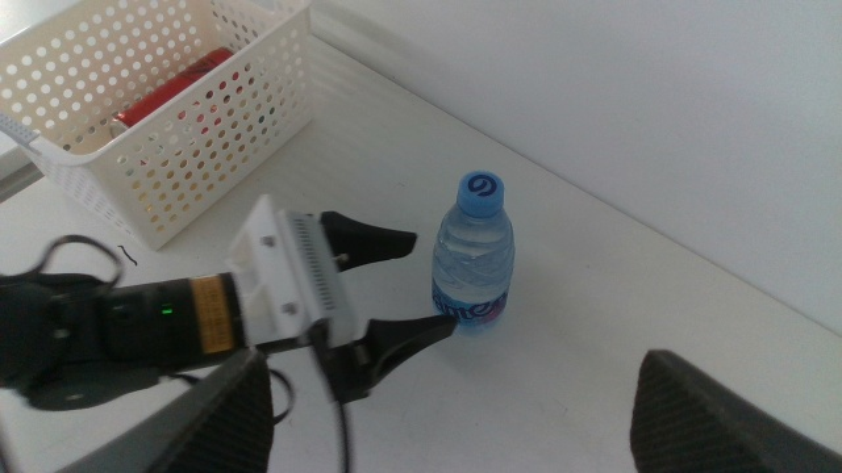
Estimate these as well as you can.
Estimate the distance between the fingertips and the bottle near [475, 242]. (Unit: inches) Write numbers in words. Twelve inches
